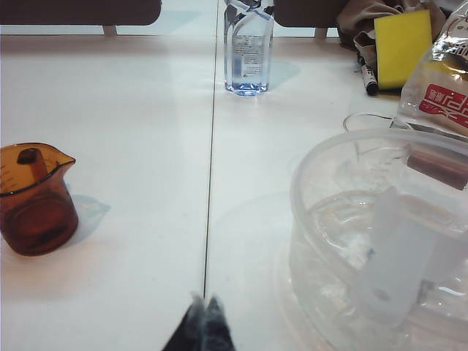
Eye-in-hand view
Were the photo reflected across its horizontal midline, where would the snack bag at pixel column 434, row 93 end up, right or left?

Right.

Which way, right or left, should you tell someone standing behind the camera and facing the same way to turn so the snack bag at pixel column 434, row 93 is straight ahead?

Right.

